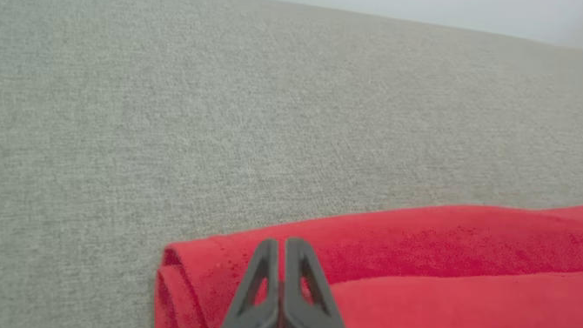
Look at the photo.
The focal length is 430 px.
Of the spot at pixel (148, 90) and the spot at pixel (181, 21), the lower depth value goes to the spot at pixel (148, 90).
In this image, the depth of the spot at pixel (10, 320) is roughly 10.8 centimeters.
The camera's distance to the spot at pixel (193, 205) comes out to 15.0 centimeters.
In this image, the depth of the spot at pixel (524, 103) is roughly 28.3 centimeters.
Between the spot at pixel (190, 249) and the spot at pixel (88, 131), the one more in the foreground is the spot at pixel (190, 249).
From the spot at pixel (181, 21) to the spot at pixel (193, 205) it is 13.7 centimeters.
